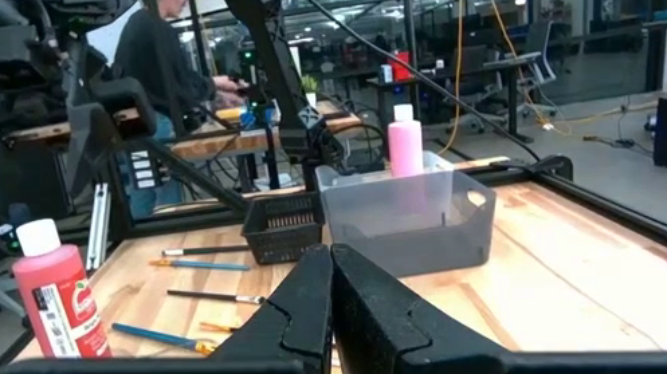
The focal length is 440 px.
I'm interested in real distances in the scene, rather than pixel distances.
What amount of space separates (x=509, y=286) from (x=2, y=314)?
279.2 cm

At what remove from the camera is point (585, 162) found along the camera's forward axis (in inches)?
138.84

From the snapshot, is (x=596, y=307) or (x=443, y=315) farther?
(x=596, y=307)

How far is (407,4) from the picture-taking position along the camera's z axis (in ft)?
15.176

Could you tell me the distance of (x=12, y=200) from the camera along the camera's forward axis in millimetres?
351

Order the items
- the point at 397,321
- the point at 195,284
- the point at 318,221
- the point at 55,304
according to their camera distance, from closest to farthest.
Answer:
the point at 397,321 < the point at 55,304 < the point at 195,284 < the point at 318,221

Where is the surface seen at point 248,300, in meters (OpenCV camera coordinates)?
(-0.099, 0.132, 0.500)

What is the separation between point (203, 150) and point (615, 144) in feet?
11.454

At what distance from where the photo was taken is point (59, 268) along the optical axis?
0.958ft

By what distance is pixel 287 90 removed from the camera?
691mm

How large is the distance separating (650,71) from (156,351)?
597.3 cm

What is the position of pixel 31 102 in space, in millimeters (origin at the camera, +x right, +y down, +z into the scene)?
(-264, -74, 362)

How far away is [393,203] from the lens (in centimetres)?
61.8

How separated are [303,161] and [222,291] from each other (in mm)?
293

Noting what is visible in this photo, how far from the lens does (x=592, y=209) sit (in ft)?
2.094

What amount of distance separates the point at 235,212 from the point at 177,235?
10.7 cm

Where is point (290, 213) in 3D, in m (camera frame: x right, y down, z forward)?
(-0.071, 0.044, 0.708)

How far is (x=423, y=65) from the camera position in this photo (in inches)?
185.94

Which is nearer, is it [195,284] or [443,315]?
[443,315]

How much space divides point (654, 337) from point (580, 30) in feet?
17.589

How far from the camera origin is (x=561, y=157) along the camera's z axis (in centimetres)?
77.9

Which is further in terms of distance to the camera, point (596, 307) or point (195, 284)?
point (195, 284)

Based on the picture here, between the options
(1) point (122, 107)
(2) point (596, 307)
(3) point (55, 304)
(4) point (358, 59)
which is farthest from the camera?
(4) point (358, 59)
